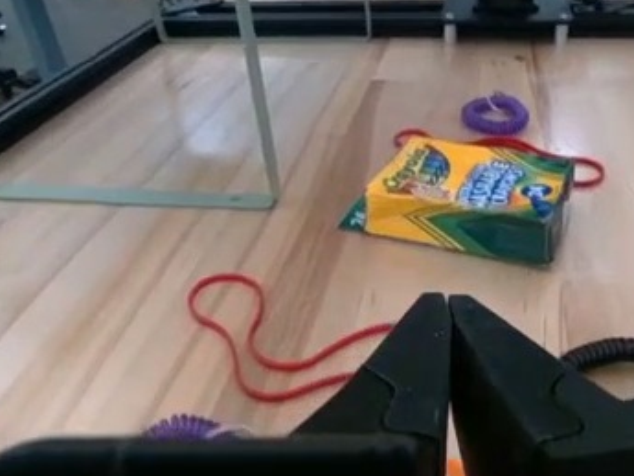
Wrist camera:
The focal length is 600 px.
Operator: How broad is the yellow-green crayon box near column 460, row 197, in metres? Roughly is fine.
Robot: About 0.10 metres, judging by the image.
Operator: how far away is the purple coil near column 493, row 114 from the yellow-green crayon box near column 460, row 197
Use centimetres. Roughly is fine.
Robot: 15 centimetres or so.
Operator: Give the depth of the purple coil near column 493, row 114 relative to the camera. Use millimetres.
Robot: 436 millimetres or so.
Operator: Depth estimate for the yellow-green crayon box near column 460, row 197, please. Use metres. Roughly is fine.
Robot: It's 0.31 metres away.
